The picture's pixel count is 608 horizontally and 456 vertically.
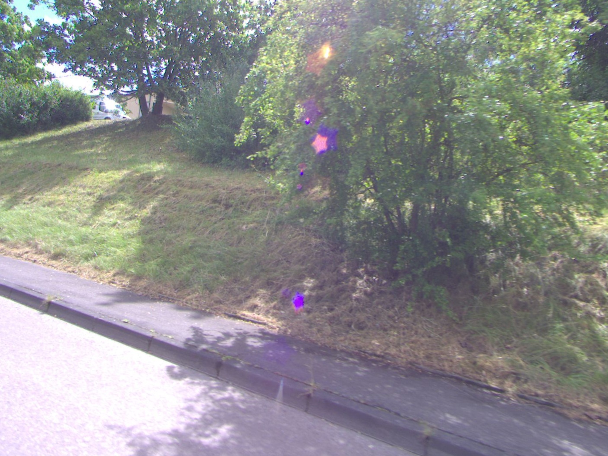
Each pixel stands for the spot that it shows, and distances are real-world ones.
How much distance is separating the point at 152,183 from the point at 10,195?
530 centimetres

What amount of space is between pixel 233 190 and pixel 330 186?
440cm

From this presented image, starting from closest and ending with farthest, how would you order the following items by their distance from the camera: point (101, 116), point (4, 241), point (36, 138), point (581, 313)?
1. point (581, 313)
2. point (4, 241)
3. point (36, 138)
4. point (101, 116)

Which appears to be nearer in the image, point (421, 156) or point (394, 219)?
point (421, 156)

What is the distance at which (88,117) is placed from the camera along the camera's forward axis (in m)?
28.4

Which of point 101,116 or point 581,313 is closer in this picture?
point 581,313

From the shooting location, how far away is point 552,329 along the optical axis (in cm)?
520

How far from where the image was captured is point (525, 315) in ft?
17.6

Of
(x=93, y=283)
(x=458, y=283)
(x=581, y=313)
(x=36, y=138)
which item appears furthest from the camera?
(x=36, y=138)

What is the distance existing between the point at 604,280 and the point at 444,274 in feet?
6.53

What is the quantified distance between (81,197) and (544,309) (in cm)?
1122

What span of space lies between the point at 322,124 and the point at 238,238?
3.86 m

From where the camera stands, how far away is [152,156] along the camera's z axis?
15.4 metres

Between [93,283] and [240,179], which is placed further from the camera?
[240,179]

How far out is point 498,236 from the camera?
609 cm

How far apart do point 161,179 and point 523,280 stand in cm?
934

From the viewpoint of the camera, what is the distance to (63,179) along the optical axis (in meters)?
13.2

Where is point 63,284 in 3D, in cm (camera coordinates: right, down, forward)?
(-398, 90, 694)

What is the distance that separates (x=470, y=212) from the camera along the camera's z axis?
6.19 meters

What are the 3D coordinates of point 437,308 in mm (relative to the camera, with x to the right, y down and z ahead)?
(1797, 1049, 5779)

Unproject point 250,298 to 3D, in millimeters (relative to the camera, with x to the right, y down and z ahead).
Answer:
(-843, 1074, 6672)

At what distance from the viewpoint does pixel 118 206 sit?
10767mm

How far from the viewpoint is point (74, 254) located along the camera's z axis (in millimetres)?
8609
